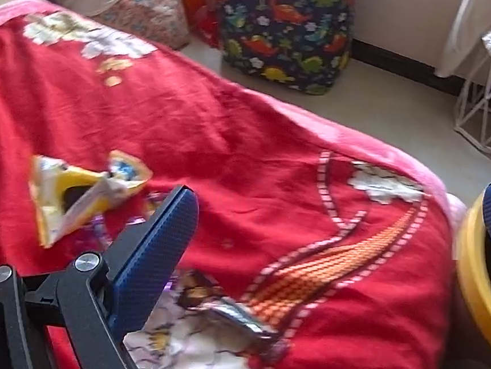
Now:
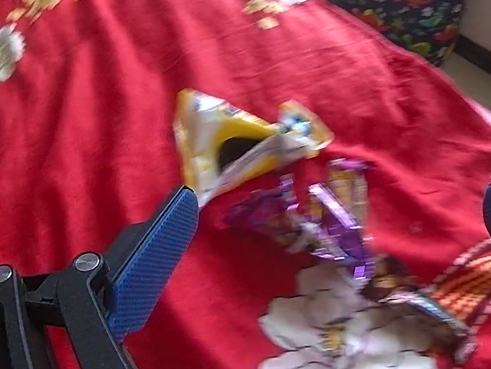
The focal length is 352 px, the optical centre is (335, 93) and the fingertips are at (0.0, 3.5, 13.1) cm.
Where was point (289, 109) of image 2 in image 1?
[117, 157]
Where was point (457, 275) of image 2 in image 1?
[267, 283]
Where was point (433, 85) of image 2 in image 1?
[253, 111]
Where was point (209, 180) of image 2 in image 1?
[55, 223]
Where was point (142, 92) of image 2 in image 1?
[16, 160]
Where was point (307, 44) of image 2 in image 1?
[143, 95]
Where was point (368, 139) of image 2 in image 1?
[193, 170]
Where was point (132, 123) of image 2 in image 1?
[7, 186]
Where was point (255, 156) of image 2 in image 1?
[89, 199]
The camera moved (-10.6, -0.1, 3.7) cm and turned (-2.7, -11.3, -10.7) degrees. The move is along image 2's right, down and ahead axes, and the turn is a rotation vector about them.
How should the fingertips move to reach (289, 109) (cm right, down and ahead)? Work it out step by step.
Same point in image 1: (117, 157)
Lens distortion: too large to triangulate
Estimated depth ≈ 25.1 cm
Right of the camera = (x - centre x) × depth / focal length = (289 - 335) × 25.1 / 352 = -3.3 cm
Down from the camera = (y - centre y) × depth / focal length = (109 - 93) × 25.1 / 352 = 1.1 cm
Offset = (right, down, depth) - fingertips = (-3.3, 1.1, 25.1) - (0.0, 3.5, 13.1) = (-3.3, -2.4, 12.0) cm
Is that point where the fingertips would close? no
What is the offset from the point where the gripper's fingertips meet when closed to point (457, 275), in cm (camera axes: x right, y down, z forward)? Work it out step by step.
Same point in image 1: (267, 283)
Lens distortion: too large to triangulate
Estimated depth ≈ 19.7 cm
Right of the camera ≈ 7.9 cm
Down from the camera ≈ 11.8 cm
Offset = (right, down, depth) - fingertips = (7.9, 11.8, 19.7) - (0.0, 3.5, 13.1) = (7.9, 8.3, 6.6) cm
Is that point where the fingertips would close? no
